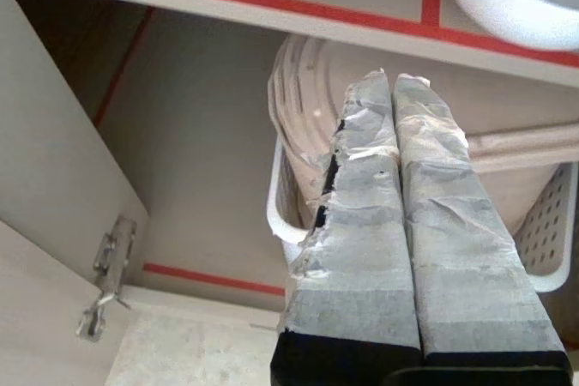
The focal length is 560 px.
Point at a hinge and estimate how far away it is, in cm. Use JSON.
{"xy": [116, 246], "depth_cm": 52.2}
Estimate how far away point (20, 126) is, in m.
0.33
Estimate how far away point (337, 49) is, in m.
0.39
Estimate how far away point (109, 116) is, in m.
0.71
